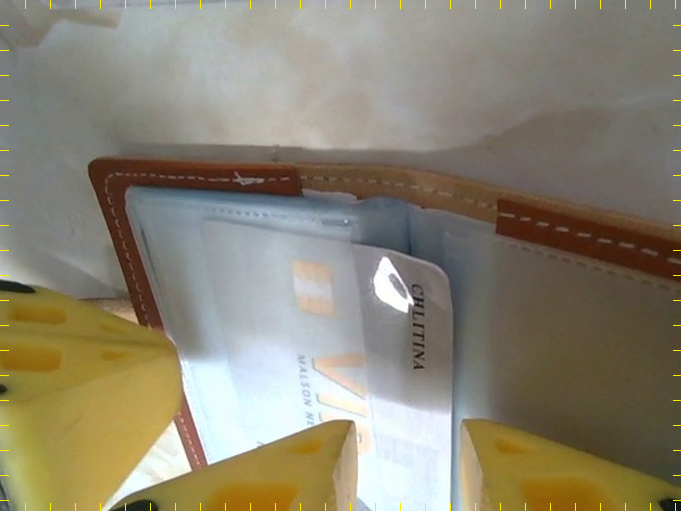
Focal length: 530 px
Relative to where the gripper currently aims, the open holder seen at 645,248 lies 4 cm right and 4 cm up.
